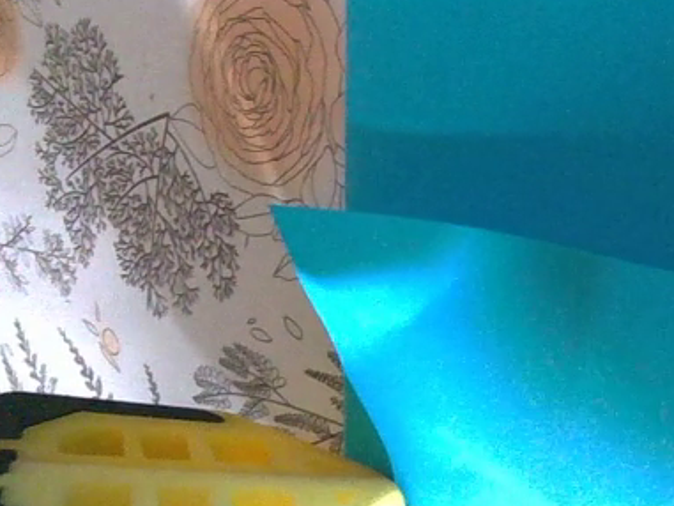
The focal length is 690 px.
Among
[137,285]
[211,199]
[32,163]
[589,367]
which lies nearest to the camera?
[589,367]

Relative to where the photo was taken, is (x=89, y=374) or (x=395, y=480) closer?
(x=395, y=480)

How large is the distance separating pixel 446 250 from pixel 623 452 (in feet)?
0.121

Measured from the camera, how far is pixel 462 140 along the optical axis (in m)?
0.100

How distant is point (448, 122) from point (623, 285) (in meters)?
0.034

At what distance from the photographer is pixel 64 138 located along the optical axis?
180 millimetres

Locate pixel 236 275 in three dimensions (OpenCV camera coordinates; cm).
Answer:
(-2.0, 0.5, 14.4)

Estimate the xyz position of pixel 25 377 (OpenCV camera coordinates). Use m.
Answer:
(-0.100, 0.040, 0.229)

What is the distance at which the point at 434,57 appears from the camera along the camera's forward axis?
10.1cm

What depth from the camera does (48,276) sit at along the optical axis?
0.666 feet

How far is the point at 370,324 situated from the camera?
0.356 feet

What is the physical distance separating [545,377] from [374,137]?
0.150 feet

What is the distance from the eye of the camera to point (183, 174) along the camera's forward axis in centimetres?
14.9

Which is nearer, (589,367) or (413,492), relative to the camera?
(589,367)

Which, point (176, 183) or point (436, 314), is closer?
point (436, 314)

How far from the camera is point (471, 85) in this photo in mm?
97

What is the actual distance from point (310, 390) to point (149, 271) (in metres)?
0.054

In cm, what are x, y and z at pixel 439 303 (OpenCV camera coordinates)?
(1.5, 0.8, 10.2)

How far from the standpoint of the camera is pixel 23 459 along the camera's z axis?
0.104 metres

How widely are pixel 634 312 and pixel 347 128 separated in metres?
0.055

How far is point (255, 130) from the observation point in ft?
0.429

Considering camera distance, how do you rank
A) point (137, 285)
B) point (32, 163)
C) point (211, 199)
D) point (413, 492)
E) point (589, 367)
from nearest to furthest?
point (589, 367) < point (413, 492) < point (211, 199) < point (137, 285) < point (32, 163)
